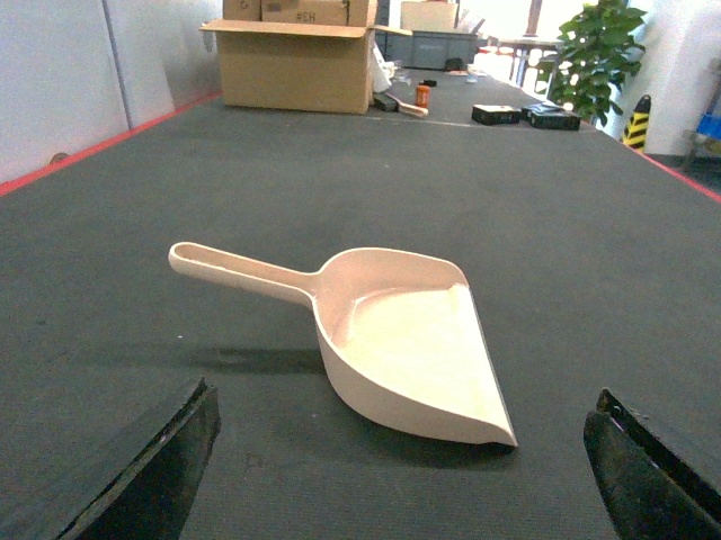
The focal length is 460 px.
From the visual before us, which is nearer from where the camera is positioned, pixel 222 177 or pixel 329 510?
pixel 329 510

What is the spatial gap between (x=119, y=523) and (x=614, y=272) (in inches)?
25.50

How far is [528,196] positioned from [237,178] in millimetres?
555

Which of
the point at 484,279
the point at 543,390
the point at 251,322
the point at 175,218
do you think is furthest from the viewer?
the point at 175,218

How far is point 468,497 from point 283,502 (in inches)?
4.85

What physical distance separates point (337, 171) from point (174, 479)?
34.85 inches

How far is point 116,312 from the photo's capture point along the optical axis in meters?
0.47

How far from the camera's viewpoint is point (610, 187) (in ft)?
3.05

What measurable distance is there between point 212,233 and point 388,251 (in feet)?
0.95

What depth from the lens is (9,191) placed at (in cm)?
75.0

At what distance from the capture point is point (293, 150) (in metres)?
1.05

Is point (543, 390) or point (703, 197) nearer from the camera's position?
point (543, 390)

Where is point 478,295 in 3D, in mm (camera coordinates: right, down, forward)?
(125, 20, 533)

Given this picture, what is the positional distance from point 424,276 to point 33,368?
1.267 ft

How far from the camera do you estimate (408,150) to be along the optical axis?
43.37 inches

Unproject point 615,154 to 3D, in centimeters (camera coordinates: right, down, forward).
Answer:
(62.2, -31.8, 115.3)

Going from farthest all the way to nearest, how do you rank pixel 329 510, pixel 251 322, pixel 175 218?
1. pixel 175 218
2. pixel 251 322
3. pixel 329 510

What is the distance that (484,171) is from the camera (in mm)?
981

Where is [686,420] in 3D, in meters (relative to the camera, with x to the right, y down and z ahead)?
(0.261, 0.118, 0.373)

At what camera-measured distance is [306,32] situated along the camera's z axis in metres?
1.29

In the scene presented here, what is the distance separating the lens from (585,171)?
1015 millimetres

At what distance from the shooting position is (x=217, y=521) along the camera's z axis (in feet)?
0.92

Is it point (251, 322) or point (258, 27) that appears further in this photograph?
point (258, 27)
